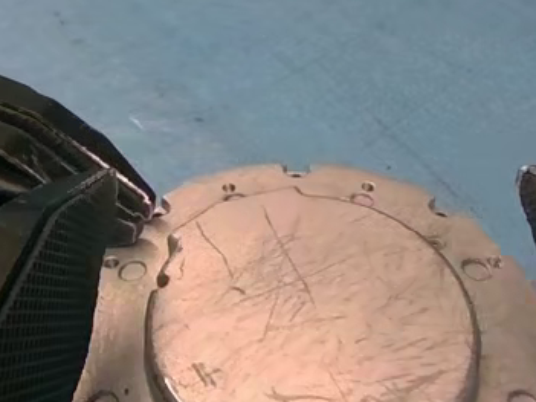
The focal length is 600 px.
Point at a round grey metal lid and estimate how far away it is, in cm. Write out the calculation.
Position in the image: (312, 338)
Edges: (147, 330), (475, 330)
Apparent span = 475 - 147 = 328 px
Actual span ≈ 5.2 cm
Depth = focal length * actual span / apparent span = 600 * 5.2 / 328 = 9.5 cm
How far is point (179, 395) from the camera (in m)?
0.09
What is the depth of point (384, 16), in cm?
28.4
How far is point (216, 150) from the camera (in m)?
0.22
